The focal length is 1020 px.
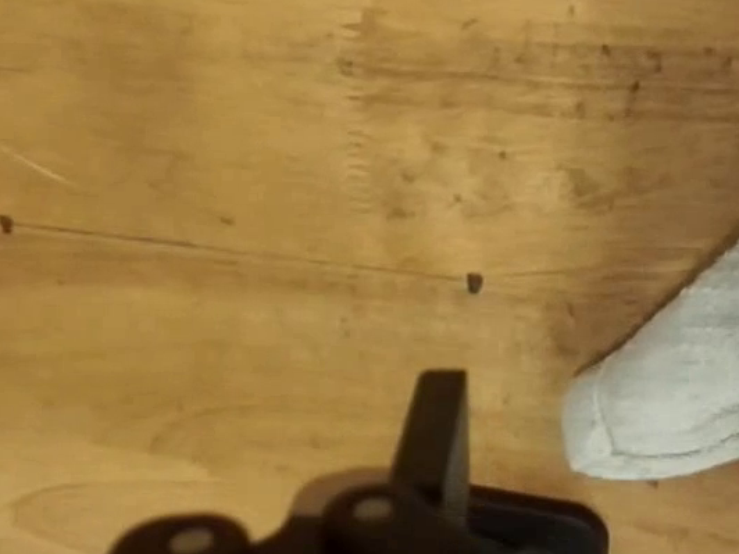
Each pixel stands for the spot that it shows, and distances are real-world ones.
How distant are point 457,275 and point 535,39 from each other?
0.069 m

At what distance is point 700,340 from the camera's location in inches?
9.42

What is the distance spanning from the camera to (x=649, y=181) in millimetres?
248

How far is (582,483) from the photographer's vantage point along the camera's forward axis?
29.0 cm

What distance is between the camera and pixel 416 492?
124 millimetres

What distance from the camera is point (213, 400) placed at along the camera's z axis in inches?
13.12

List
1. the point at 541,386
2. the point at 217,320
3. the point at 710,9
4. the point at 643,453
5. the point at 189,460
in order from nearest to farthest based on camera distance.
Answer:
the point at 710,9
the point at 643,453
the point at 541,386
the point at 217,320
the point at 189,460

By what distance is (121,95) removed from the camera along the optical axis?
0.994 ft

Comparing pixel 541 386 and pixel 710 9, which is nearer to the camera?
pixel 710 9

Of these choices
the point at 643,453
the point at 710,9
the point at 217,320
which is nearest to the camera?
the point at 710,9

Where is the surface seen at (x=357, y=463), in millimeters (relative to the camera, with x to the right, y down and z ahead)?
(-3, 57, 320)

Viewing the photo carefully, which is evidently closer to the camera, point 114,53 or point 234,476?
point 114,53

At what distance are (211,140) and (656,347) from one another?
0.137 metres

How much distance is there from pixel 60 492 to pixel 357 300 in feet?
0.478

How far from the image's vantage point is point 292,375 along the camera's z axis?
1.040ft

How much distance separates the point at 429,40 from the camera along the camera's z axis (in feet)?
0.849

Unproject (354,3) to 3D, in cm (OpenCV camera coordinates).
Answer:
(-0.3, -7.0, 26.3)

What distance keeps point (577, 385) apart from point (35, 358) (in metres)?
0.184

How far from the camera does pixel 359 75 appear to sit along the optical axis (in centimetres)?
27.0

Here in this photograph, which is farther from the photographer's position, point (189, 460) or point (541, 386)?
point (189, 460)

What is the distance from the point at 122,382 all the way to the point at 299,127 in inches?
4.46

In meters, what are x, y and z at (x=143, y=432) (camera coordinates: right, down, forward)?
(-0.071, 0.050, 0.350)

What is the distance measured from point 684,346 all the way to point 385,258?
0.089m
